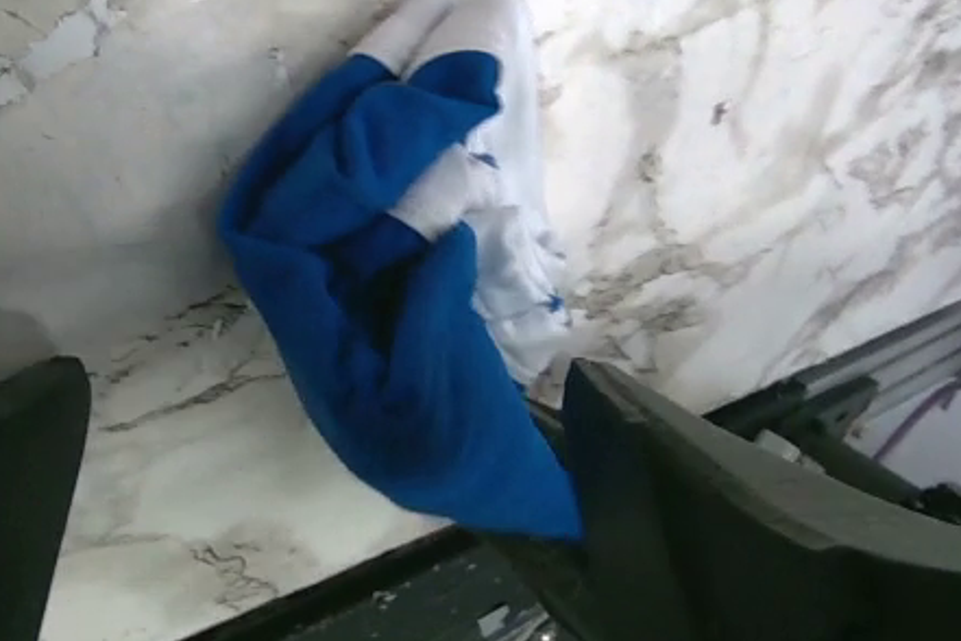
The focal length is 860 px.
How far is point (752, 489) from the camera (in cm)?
8.7
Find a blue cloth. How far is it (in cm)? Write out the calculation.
Position in the image: (391, 358)
Edge pixels: (344, 62), (424, 510)
Size in pixels = sqrt((424 - 344)^2 + (510 - 62)^2) = 455 px
True size: about 8.4 cm
Depth = focal length * true size / size in pixels = 860 * 8.4 / 455 = 15.9 cm
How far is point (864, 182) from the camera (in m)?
0.362
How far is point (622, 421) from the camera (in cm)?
11.5
